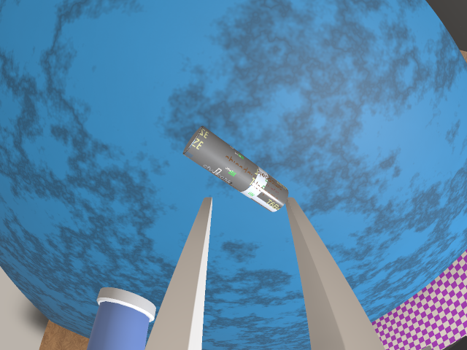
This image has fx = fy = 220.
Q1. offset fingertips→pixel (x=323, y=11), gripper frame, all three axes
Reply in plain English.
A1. The move is 4 cm to the right, 11 cm up and 1 cm forward.

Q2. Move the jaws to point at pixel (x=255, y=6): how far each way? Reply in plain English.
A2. Jog 0 cm to the right and 11 cm up.

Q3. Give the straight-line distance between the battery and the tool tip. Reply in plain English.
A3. About 3 cm.

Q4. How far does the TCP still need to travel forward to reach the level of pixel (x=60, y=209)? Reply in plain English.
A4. Pixel (x=60, y=209) is 1 cm ahead.

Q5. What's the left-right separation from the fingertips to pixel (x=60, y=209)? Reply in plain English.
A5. Close to 17 cm to the left.

